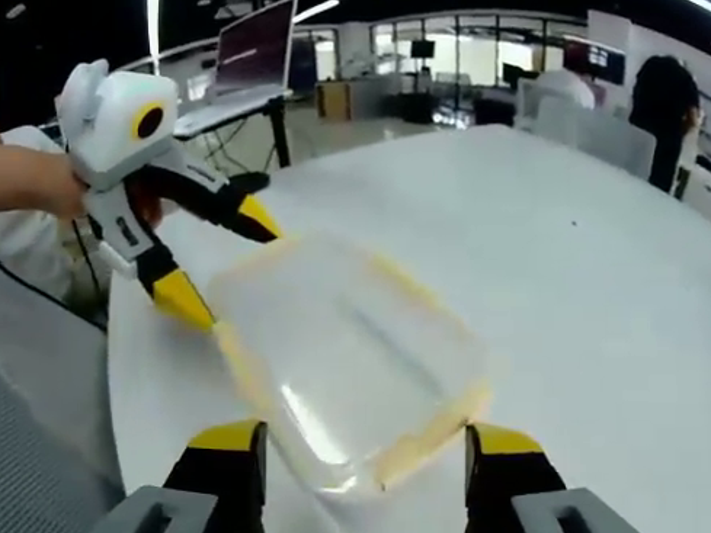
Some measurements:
depth of the point at <567, 453>	13.7 centimeters
viewer distance to the point at <221, 118>	49.6 centimeters
the point at <370, 55> depth value	468.3 centimeters
foreground pick, the point at <339, 421> vs the point at <396, 246>	The point at <339, 421>
